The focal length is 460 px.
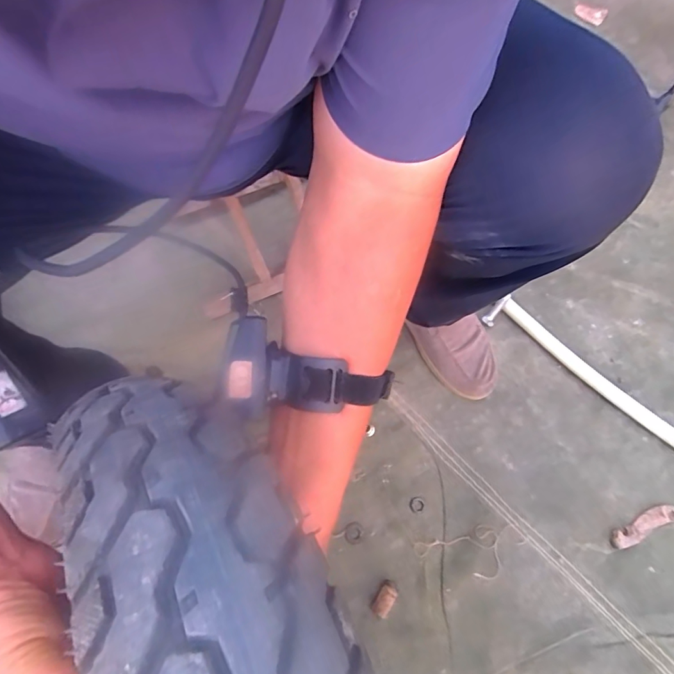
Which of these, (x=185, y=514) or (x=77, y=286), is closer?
(x=185, y=514)

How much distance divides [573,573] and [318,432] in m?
0.436

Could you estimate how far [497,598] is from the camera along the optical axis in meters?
0.538

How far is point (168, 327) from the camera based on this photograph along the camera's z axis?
2.391ft

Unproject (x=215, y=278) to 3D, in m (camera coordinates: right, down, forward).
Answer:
(-0.195, -0.095, 0.745)

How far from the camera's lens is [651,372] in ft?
2.142

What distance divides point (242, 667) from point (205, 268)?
677 millimetres

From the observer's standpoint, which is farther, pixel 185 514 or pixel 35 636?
pixel 35 636

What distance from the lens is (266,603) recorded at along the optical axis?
13.9 cm

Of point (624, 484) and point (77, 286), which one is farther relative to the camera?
point (77, 286)

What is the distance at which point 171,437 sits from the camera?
182 millimetres

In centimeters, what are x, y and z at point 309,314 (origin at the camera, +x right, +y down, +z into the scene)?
(-1.8, -1.6, 30.9)

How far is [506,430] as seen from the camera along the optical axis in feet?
2.073

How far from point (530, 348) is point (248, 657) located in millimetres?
642

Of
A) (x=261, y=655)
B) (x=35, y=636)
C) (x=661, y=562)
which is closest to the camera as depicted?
(x=261, y=655)

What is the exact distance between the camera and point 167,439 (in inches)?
7.13

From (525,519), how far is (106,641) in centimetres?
55.4

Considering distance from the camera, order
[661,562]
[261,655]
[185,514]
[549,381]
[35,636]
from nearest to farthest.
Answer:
[261,655] < [185,514] < [35,636] < [661,562] < [549,381]

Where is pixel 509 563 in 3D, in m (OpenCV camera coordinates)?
(0.210, 0.276, 0.555)

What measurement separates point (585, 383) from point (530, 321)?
118 mm

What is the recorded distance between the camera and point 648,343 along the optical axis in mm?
675

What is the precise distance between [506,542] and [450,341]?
26.6 cm

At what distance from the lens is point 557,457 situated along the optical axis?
613 mm
